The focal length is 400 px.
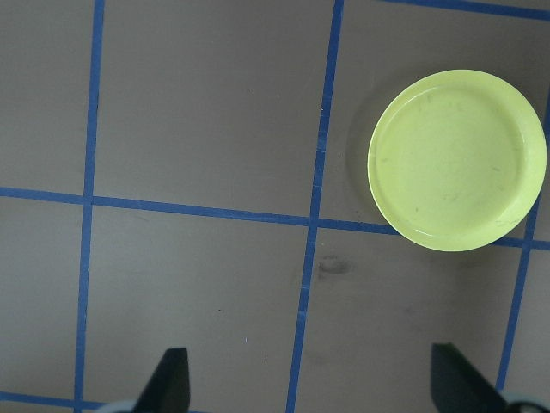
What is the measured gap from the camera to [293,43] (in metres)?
0.41

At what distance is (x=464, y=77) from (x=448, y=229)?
15.7 cm

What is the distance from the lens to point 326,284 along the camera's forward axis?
0.44 meters

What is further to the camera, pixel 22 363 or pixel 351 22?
pixel 22 363

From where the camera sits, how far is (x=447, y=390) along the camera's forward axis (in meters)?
0.13

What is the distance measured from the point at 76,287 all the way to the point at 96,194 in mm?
107

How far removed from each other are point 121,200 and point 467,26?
40.5 centimetres

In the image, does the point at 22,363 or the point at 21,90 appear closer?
the point at 21,90

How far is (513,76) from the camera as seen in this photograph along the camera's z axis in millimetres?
413

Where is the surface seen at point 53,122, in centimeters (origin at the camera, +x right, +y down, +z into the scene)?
(-23.6, -8.7, 41.6)

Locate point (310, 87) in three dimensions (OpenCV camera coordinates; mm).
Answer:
(33, -123, 413)

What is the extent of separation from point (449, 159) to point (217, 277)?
0.918ft

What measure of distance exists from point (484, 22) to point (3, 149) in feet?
1.70

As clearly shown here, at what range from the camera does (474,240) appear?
0.42 metres

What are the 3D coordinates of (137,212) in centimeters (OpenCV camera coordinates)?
(-15.3, 0.8, 42.9)

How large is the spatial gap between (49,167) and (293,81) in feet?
0.90

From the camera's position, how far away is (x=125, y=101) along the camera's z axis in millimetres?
414

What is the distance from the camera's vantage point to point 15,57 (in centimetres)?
40.8

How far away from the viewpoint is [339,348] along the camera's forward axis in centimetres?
45.0

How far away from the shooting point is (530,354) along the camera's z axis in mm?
452

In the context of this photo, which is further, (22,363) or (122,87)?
(22,363)
